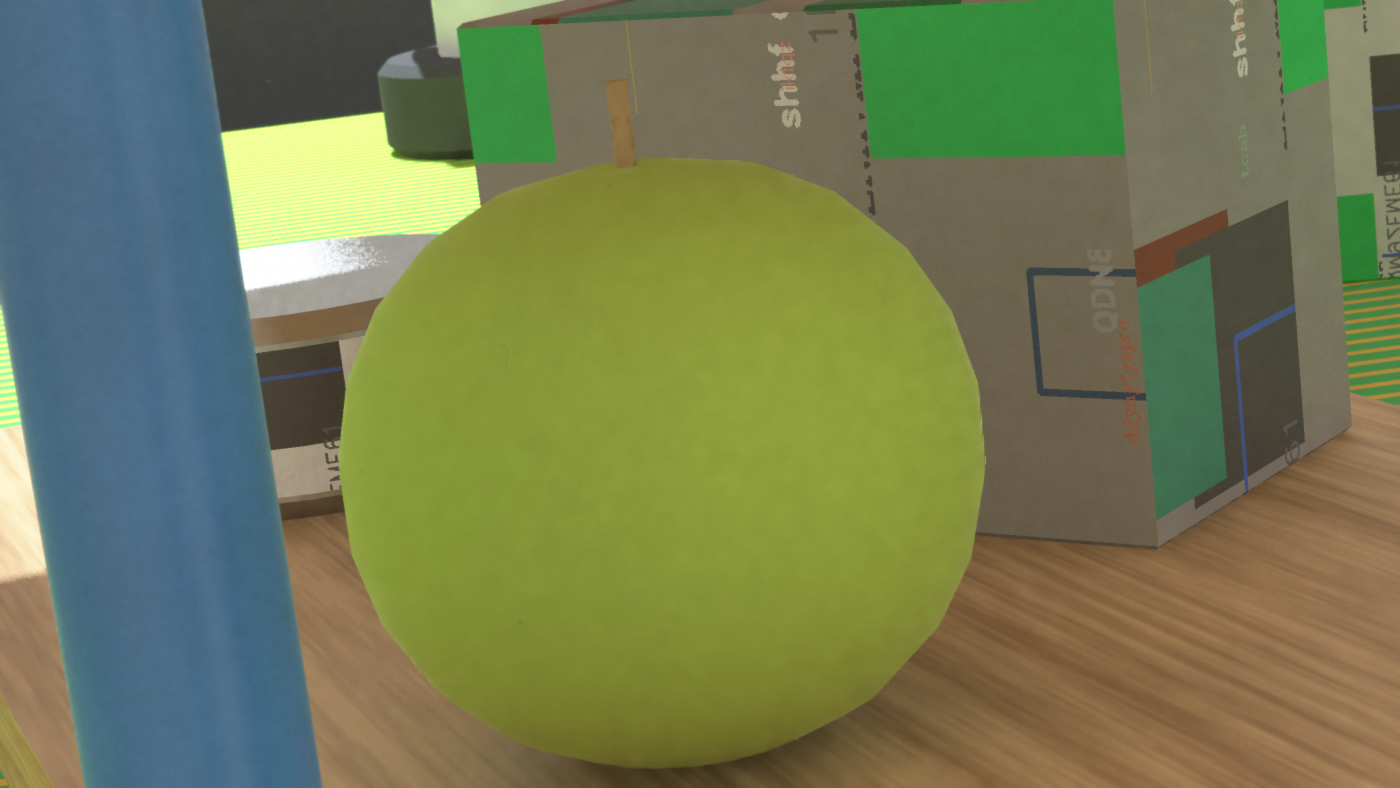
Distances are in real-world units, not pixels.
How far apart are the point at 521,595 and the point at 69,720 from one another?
0.10 metres

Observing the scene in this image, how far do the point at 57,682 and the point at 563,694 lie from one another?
4.60 inches

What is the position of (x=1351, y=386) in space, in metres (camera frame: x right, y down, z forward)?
(0.128, -0.001, 0.557)

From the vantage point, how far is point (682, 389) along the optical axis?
30.6 cm

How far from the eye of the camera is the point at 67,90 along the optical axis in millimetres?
227

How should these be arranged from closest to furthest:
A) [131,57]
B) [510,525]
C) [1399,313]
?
[131,57]
[510,525]
[1399,313]

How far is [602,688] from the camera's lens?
31.5 cm

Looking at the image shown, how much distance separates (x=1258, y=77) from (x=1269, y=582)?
0.08 metres

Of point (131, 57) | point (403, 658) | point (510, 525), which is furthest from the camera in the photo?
point (403, 658)

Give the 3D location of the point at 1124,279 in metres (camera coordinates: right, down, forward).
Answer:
(0.059, -0.016, 0.397)

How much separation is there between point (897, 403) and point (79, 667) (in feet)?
0.35

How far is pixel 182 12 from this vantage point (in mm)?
232

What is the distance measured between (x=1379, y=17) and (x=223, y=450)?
1.478ft

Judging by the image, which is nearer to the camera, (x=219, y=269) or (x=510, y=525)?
(x=219, y=269)

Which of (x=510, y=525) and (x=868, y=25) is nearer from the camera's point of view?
(x=510, y=525)

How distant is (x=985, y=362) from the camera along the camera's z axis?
1.359 ft

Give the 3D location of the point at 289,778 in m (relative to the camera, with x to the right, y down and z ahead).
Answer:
(-0.035, 0.033, 0.245)

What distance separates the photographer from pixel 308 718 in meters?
0.25

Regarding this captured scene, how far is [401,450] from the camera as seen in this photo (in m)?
0.32

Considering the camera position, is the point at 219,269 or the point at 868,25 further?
the point at 868,25

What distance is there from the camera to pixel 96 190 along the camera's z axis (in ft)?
0.75

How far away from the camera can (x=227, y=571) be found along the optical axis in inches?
9.40
